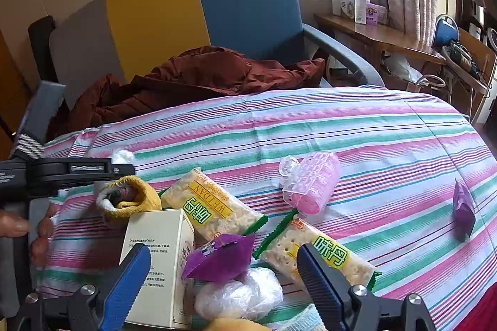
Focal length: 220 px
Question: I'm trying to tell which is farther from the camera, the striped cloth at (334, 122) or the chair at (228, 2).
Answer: The chair

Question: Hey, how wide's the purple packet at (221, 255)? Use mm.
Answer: 48 millimeters

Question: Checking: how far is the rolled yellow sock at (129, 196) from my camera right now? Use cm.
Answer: 19.0 centimeters

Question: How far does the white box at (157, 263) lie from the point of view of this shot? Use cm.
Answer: 15.2 centimeters

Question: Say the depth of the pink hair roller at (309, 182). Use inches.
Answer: 7.8 inches

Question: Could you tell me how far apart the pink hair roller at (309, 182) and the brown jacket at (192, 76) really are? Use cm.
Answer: 36.8 centimeters

